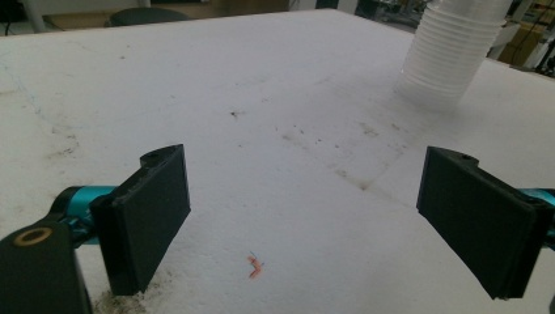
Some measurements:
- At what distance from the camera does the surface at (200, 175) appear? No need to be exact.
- About 18 cm.
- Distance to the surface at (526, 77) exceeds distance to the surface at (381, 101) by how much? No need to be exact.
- I'd say 15 cm.
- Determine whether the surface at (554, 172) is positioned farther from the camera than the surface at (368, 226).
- yes
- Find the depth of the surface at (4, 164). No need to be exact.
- The surface at (4, 164) sits about 16 cm away.
